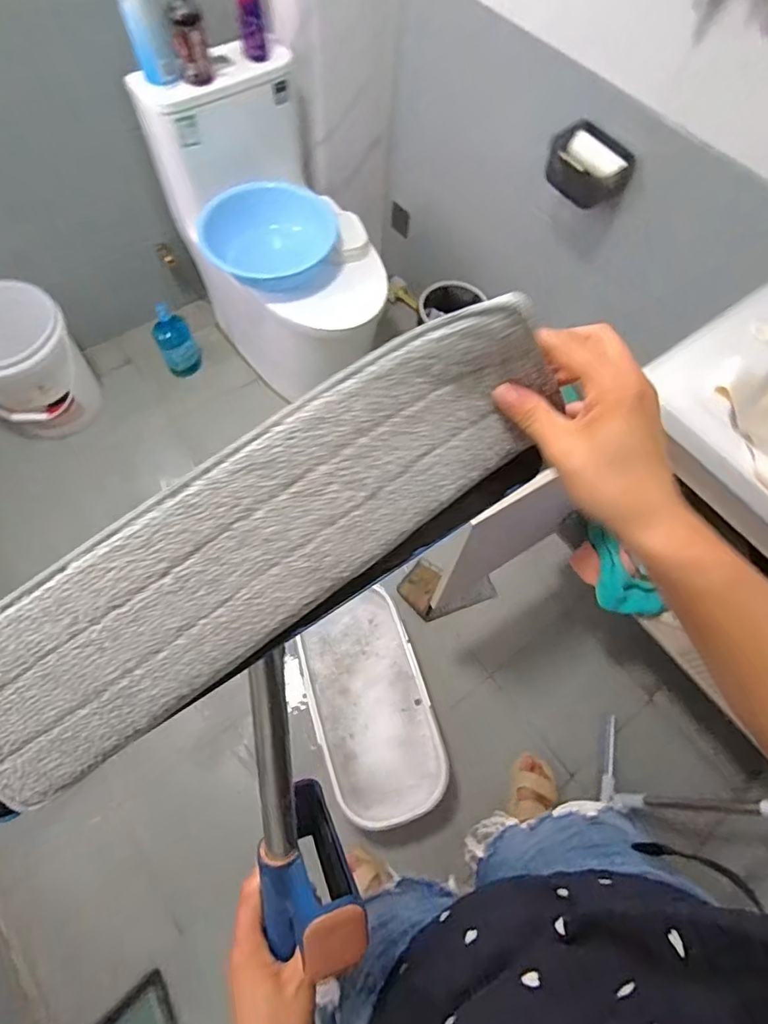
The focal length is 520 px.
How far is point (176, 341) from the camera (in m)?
1.480
